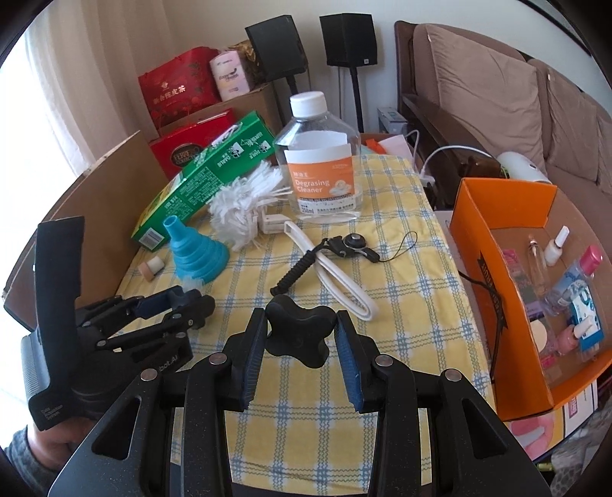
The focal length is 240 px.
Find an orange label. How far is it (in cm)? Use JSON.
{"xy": [321, 180], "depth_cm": 20.7}
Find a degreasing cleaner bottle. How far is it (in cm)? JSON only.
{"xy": [317, 147], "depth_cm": 18.4}
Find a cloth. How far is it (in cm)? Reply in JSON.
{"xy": [300, 439], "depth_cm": 12.3}
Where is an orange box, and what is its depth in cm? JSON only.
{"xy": [496, 214], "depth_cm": 27.2}
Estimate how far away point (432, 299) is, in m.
0.17
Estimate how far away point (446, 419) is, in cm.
4.9
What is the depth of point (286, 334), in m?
0.12
